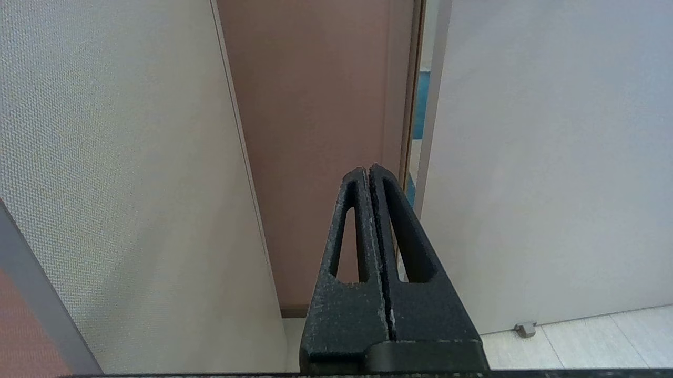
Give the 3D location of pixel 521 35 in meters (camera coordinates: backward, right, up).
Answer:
(-0.444, 0.235, 0.199)

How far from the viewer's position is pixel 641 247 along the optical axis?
73.7cm

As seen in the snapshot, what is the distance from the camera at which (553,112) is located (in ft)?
1.683

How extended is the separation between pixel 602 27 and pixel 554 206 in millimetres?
307

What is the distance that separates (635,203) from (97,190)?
0.838m

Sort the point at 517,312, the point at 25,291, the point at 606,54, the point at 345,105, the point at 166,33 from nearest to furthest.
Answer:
1. the point at 25,291
2. the point at 166,33
3. the point at 606,54
4. the point at 345,105
5. the point at 517,312

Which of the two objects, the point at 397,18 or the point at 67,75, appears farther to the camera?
the point at 397,18

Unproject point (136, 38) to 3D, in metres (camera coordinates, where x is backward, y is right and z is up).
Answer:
(-0.265, -0.156, 0.117)

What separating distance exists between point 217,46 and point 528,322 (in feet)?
3.018

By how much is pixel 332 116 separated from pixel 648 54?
1.555 feet

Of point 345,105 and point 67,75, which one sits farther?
point 345,105

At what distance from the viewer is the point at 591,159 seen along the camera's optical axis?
575 mm

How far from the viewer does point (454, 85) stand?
477 mm

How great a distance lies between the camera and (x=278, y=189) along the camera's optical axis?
0.732 meters

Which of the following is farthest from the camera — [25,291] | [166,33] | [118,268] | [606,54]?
[606,54]

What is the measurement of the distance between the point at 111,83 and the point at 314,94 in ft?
1.357

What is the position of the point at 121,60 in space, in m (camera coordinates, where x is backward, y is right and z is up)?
(-0.245, -0.156, 0.093)

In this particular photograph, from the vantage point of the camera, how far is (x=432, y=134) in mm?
535

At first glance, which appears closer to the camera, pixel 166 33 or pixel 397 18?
pixel 166 33

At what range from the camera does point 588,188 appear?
2.017 feet

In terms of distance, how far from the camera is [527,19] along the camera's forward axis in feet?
1.424

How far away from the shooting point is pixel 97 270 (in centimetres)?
21.2

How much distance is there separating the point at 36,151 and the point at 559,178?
0.679 metres
